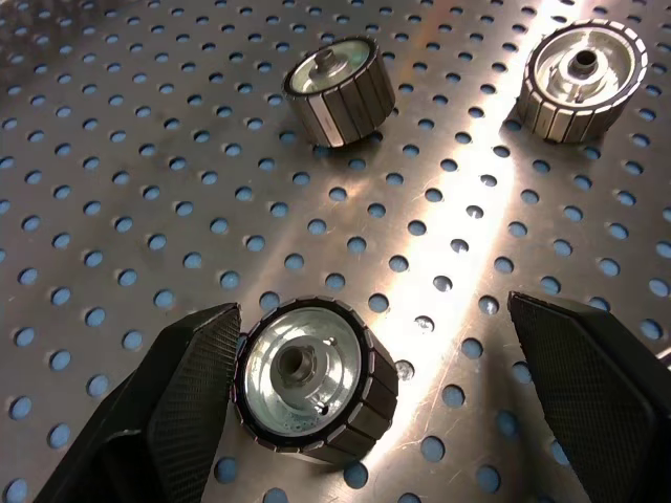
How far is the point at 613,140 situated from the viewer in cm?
16.0

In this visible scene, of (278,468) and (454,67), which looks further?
(454,67)

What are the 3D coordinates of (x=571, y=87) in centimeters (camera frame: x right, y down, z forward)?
(8.3, -5.9, 14.4)

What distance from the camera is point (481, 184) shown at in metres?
0.15

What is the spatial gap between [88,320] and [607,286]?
0.17 metres

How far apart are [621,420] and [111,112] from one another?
221 mm

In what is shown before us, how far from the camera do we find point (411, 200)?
0.15m

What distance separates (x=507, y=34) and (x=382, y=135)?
87 mm

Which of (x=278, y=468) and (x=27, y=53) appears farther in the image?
(x=27, y=53)

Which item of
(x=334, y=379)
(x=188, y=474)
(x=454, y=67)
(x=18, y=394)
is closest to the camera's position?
(x=188, y=474)

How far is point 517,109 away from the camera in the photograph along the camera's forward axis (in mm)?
169

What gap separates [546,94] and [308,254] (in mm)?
104

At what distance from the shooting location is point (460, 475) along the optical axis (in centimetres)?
10.6

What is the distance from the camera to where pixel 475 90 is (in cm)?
17.8

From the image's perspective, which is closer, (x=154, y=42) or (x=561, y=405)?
(x=561, y=405)

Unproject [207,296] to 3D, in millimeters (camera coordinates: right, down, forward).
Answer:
(-45, 15, 144)

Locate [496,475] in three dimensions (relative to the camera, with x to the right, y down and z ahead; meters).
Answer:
(0.041, 0.057, 0.105)

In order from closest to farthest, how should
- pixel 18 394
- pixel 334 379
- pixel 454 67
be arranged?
pixel 334 379 < pixel 18 394 < pixel 454 67

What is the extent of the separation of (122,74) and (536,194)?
8.00 inches

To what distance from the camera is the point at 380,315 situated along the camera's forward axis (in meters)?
0.13

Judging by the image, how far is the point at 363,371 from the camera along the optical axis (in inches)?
3.90

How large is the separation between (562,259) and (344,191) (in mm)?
80

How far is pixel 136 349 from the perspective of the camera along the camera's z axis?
0.14 meters
